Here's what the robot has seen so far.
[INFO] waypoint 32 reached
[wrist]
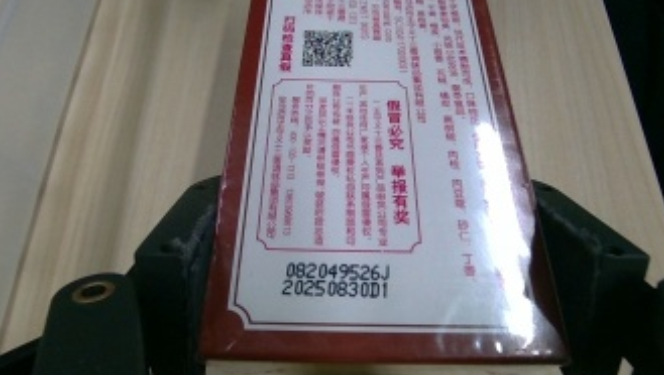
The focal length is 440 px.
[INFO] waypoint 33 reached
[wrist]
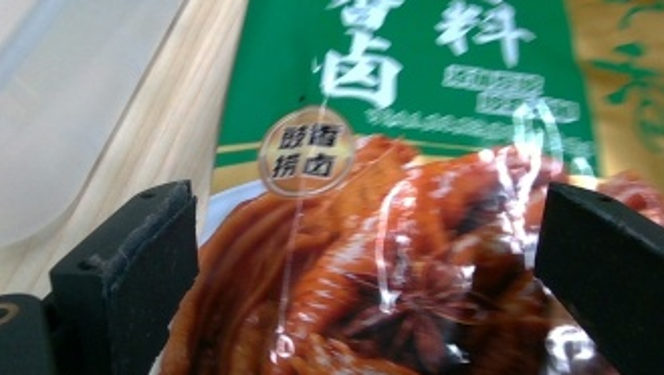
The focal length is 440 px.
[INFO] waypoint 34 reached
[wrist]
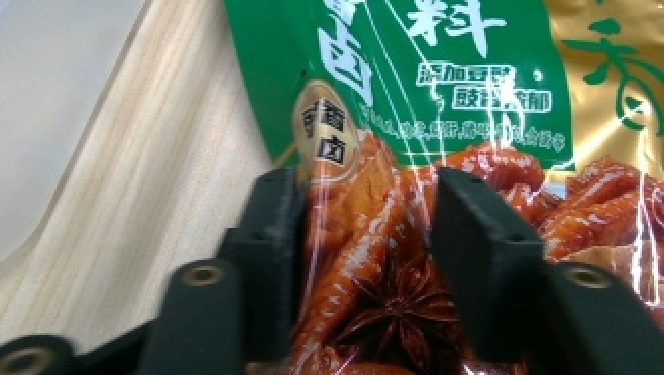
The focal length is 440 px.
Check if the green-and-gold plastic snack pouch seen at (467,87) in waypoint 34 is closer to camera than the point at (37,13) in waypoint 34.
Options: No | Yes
Yes
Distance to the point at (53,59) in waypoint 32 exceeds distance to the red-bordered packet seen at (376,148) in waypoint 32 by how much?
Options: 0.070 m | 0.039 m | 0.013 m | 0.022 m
0.070 m
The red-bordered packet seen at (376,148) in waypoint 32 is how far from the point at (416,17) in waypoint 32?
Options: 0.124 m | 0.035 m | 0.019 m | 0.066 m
0.035 m
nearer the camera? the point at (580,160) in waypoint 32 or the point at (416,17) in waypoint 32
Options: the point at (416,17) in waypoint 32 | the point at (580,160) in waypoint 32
the point at (416,17) in waypoint 32
